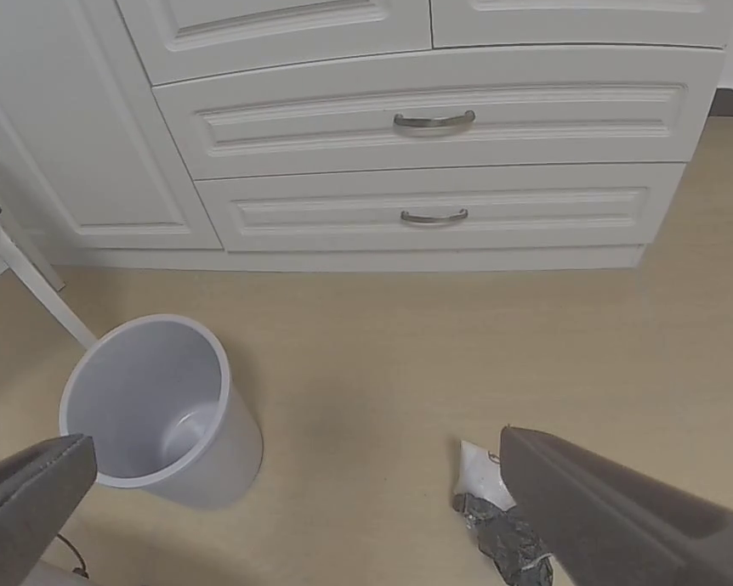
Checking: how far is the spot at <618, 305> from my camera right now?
Its depth is about 773 millimetres.
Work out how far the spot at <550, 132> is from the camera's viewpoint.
I'd estimate 576 millimetres.
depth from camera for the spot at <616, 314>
About 762 millimetres from the camera.
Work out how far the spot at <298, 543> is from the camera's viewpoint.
It's about 589 millimetres away.
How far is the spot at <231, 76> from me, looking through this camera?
I'd estimate 528 millimetres.
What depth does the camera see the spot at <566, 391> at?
The spot at <566, 391> sits about 694 millimetres away.
